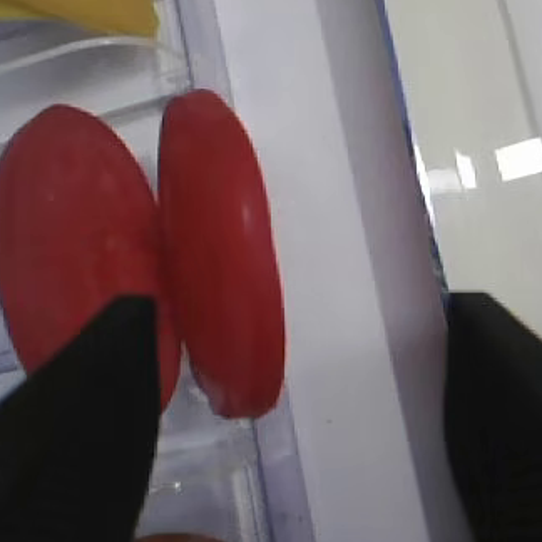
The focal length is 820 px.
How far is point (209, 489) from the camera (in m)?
0.241
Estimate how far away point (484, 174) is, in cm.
22.9
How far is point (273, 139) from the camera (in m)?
0.250
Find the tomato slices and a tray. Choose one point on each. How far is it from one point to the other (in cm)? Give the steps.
Tomato slices: at (214, 248), depth ≈ 18.2 cm
Tray: at (469, 51), depth ≈ 23.5 cm
Gap in the image plane ≈ 8.5 cm
Depth gap = 23.5 - 18.2 = 5.3 cm
Distance = √(gap in the image plane² + depth gap²) = √(8.5² + 5.3²) = 10.0 cm
